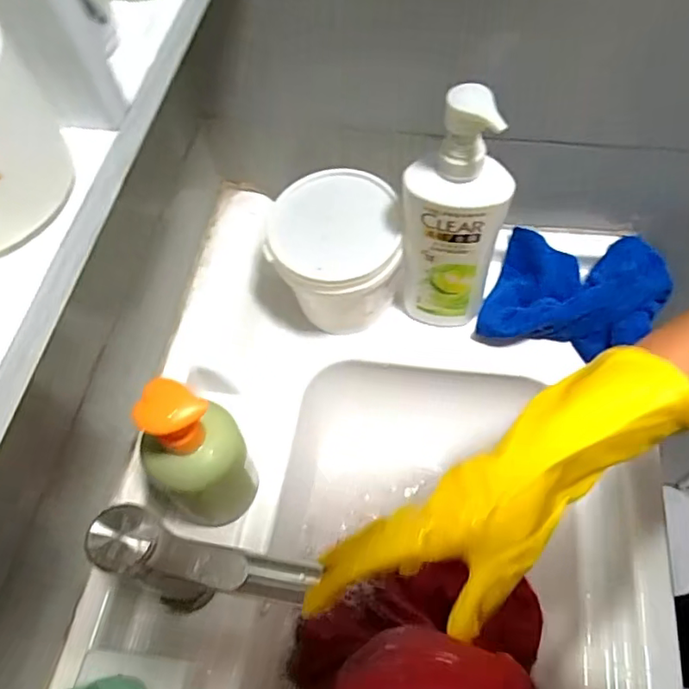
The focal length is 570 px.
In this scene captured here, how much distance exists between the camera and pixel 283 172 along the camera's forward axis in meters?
0.621

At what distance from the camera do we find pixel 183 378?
0.542 metres

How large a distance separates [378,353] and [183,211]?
0.262m

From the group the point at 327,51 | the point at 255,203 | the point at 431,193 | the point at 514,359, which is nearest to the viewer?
the point at 431,193

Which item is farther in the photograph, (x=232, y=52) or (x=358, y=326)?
(x=358, y=326)

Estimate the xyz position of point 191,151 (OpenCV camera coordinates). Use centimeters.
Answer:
(-15.5, -19.6, 59.3)

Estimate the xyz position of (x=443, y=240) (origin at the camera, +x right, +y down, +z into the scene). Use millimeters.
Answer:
(85, -88, 482)

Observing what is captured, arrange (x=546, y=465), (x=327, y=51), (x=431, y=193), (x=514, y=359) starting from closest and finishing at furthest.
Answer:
(x=546, y=465), (x=431, y=193), (x=327, y=51), (x=514, y=359)

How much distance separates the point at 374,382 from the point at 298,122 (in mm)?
272

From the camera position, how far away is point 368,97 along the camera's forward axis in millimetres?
539

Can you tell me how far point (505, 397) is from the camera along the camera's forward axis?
0.597 metres

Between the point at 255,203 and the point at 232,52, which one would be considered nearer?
the point at 232,52

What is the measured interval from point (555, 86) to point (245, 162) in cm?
31.4

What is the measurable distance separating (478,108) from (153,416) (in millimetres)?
298

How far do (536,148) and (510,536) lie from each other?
14.86 inches

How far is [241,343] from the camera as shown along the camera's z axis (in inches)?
22.81

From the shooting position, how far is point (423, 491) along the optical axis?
0.624 meters

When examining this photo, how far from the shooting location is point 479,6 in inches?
18.03

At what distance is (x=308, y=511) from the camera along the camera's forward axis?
0.601 metres

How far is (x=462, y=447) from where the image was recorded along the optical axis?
62.1 cm

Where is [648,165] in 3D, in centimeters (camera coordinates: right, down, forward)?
(28.6, -16.7, 52.7)

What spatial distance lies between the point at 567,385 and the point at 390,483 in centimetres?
30.1

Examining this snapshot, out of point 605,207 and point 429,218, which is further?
point 605,207
